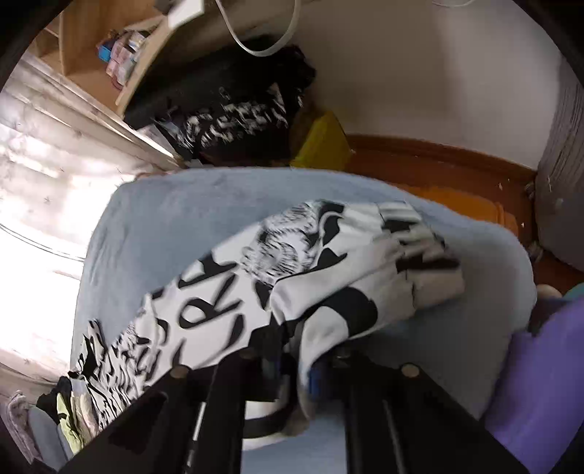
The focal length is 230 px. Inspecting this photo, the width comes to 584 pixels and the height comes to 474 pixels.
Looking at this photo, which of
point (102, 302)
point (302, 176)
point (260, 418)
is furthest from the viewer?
point (102, 302)

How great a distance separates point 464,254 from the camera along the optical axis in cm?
11.2

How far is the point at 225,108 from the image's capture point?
527 millimetres

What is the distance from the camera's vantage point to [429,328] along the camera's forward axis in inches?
4.23

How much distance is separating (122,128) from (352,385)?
137.7cm

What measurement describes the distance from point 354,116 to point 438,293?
0.824m

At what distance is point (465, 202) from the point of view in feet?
2.143

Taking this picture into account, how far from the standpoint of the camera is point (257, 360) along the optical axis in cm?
7.9

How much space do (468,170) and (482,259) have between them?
0.893 metres

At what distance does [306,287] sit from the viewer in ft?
0.345

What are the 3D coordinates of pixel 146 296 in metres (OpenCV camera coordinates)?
(-0.211, 0.069, 0.274)

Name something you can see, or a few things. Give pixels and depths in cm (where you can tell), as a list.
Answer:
- bed [164, 219]: 34.7 cm
- garment [292, 284]: 10.8 cm
- purple sleeve [540, 383]
- yellow bag [325, 142]: 75.5 cm

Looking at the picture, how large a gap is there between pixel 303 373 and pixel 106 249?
0.809 metres

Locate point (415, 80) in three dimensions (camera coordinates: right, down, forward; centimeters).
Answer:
(37.2, -51.0, 44.9)

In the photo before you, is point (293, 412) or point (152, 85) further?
point (152, 85)

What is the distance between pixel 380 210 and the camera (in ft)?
0.418

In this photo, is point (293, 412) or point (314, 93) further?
point (314, 93)

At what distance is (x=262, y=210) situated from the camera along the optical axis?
0.716ft
